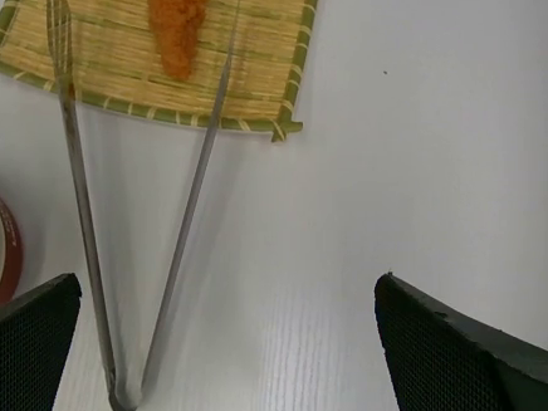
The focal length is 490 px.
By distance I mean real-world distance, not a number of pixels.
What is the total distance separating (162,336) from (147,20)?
0.714 feet

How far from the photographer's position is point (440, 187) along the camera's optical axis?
1.150 feet

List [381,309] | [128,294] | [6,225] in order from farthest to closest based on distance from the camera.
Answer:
[128,294]
[6,225]
[381,309]

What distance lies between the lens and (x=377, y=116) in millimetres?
356

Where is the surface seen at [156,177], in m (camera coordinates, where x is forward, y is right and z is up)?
(0.324, -0.079, 0.018)

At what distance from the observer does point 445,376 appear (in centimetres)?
10.3

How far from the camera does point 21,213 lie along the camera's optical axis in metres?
0.308

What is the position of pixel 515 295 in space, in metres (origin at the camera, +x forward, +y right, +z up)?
(0.341, 0.162, -0.061)

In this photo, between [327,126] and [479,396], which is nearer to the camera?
[479,396]

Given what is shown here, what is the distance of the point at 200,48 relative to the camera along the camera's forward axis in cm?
34.4

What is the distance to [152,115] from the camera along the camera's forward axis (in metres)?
0.324

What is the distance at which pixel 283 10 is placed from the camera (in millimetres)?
358

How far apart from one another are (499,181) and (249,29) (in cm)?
20.7

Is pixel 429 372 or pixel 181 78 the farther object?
pixel 181 78

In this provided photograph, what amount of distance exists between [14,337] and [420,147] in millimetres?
307

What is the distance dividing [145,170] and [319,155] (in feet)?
0.391

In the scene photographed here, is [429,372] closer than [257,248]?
Yes

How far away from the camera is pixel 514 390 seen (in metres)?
0.079

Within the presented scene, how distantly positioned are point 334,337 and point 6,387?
0.245 metres

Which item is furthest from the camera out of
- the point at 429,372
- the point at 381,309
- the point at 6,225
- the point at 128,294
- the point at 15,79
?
the point at 15,79

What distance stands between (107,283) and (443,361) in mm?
246

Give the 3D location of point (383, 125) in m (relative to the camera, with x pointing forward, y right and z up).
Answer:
(0.355, 0.077, 0.057)

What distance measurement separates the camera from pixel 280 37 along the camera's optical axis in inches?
13.89
